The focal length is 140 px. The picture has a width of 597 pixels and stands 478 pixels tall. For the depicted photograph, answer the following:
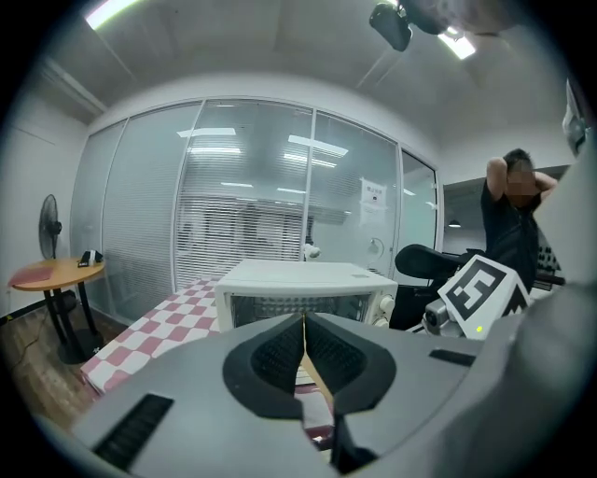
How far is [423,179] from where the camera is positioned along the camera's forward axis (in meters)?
1.475

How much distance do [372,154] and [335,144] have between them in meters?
0.435

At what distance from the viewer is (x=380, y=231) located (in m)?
1.301

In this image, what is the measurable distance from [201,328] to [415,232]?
6.950 ft

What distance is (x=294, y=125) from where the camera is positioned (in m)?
1.064

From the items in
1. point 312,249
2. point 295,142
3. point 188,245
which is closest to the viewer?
point 312,249

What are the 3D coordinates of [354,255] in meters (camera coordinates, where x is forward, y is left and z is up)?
(1.255, -0.511, -0.139)

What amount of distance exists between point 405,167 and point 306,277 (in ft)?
6.282

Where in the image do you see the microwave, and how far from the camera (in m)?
(298, 279), 0.309 m

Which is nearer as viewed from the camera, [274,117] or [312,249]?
[312,249]

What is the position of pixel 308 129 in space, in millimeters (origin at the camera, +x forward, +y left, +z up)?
(1090, -76, 1016)

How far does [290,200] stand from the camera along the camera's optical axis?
1.103 m

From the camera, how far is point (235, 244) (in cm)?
104.1

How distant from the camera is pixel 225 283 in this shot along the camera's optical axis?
24.4 centimetres

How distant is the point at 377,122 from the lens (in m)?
1.225

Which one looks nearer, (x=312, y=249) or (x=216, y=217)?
(x=312, y=249)

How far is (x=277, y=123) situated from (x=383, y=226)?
1.410 m

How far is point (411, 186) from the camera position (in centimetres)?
141.3
